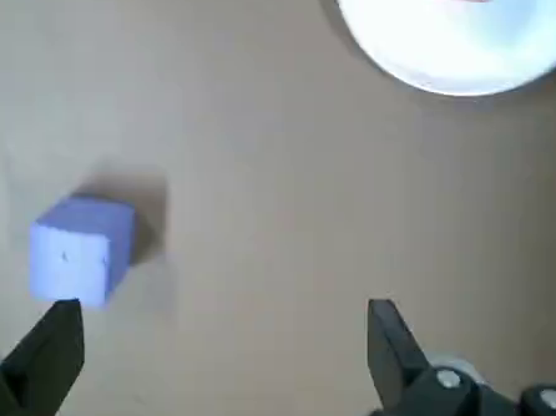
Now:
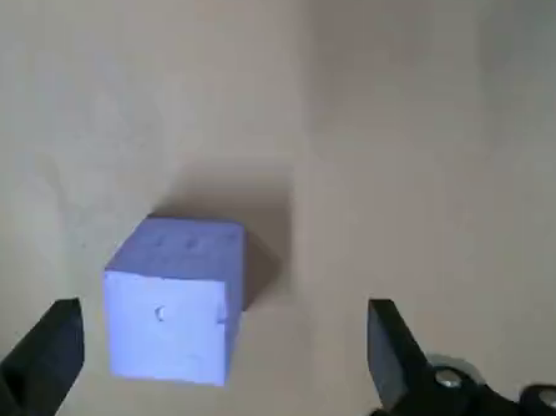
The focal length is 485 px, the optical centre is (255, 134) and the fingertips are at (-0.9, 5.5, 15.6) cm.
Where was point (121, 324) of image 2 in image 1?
[40, 259]
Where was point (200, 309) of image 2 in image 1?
[92, 254]
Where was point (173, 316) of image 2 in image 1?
[75, 258]
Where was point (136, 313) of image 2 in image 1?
[51, 253]
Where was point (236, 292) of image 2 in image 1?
[123, 249]
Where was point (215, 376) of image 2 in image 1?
[97, 299]
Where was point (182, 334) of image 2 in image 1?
[79, 270]
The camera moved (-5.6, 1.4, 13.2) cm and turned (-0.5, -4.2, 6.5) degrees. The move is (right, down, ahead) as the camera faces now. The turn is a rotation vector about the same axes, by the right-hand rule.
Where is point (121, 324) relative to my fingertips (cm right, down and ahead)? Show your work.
Match in image 1: (40, 259)
Lens distortion: small
With the camera's turn undone = (40, 259) rotated by (0.5, 4.2, -6.5) degrees = (96, 272)
Shift in y = 272 - 324 = -52 px
Pixels from centre = 272 - 134 = 138 px
Depth = (focal length × move down - pixels from centre × move ahead) / shift = (485 × 1.4 - 138 × 13.2) / (-52) = (679 - 1821.6) / (-52) = -1142.6 / (-52) = 22.0 cm
Right of the camera = (x - centre x) × depth / focal length = (121 - 255) × 22.0 / 485 = -6.1 cm
Down from the camera = (y - centre y) × depth / focal length = (324 - 134) × 22.0 / 485 = 8.6 cm
From the fingertips = (right, down, depth) - fingertips = (-6.1, 8.6, 22.0) - (-0.9, 5.5, 15.6) = (-5.2, 3.1, 6.4) cm
Between the fingers? no
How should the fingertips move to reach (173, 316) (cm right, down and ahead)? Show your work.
Match in image 1: (75, 258)
Lens distortion: small
With the camera's turn undone = (75, 258) rotated by (0.5, 4.2, -6.5) degrees = (129, 268)
Shift in y = 268 - 316 = -48 px
Pixels from centre = 268 - 134 = 134 px
Depth = (focal length × move down - pixels from centre × move ahead) / shift = (485 × 1.4 - 134 × 13.2) / (-48) = (679 - 1768.8) / (-48) = -1089.8 / (-48) = 22.7 cm
Right of the camera = (x - centre x) × depth / focal length = (173 - 255) × 22.7 / 485 = -3.8 cm
Down from the camera = (y - centre y) × depth / focal length = (316 - 134) × 22.7 / 485 = 8.5 cm
From the fingertips = (right, down, depth) - fingertips = (-3.8, 8.5, 22.7) - (-0.9, 5.5, 15.6) = (-2.9, 3.0, 7.1) cm
Between the fingers? no
